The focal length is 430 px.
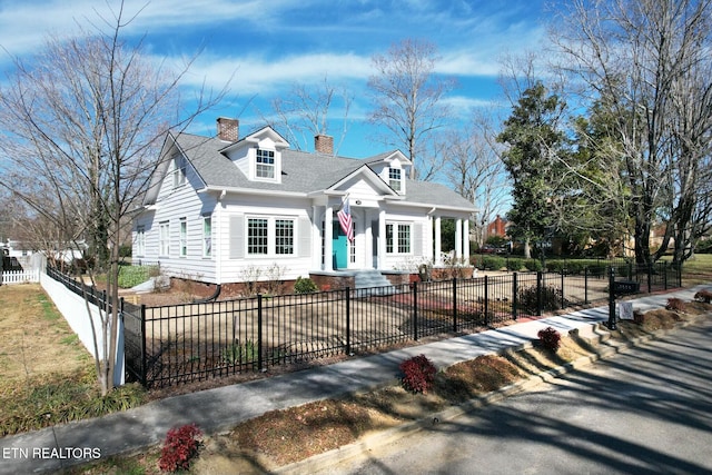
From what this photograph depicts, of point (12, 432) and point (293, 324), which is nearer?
point (12, 432)

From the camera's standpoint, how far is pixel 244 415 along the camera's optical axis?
5074 mm

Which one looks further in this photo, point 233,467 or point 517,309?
point 517,309

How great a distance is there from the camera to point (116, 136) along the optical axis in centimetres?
530

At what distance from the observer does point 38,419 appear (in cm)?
480

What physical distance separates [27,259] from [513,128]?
40.0 meters

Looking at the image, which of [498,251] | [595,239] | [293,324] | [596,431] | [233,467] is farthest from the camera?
[498,251]

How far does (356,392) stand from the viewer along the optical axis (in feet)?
19.3

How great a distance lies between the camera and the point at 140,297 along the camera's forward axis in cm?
1609

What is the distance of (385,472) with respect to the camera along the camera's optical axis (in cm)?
426

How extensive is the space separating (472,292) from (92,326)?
1323 cm

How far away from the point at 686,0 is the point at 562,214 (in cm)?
907

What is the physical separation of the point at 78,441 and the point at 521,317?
33.3ft

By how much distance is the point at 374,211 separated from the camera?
19.4m

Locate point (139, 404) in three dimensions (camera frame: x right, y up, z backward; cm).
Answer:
(-270, -208, -537)

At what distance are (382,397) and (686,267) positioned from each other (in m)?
30.9

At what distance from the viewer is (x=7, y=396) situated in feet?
18.5

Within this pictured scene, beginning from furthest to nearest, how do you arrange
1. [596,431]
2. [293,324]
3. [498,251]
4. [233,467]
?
[498,251] > [293,324] > [596,431] > [233,467]

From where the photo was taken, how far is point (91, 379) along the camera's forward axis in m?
6.13

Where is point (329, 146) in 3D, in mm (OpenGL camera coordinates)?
(-1499, 5232, -24719)

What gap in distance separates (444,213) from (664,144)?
32.6ft

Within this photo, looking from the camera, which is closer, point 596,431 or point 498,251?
point 596,431

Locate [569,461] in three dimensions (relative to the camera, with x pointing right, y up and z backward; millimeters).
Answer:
(2184, -2292, -4418)
